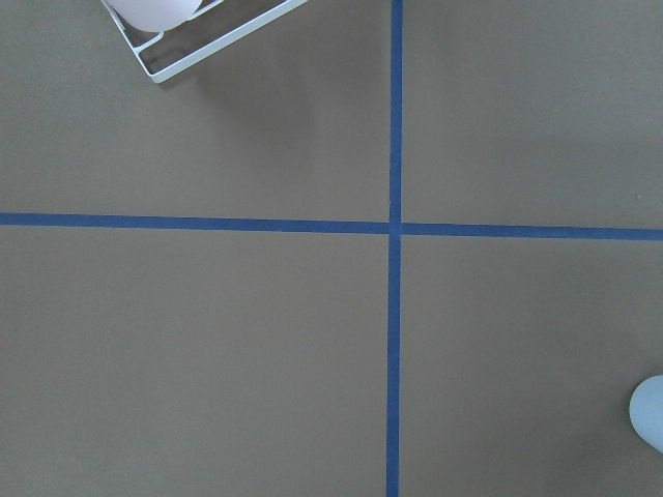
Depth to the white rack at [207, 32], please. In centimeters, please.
41.2 cm
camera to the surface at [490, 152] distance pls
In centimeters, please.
40.9 cm
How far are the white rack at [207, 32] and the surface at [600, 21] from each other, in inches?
13.4 in
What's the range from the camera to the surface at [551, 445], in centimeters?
39.3 cm
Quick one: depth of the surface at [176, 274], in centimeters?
39.9 cm
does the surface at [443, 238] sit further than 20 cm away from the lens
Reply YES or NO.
YES
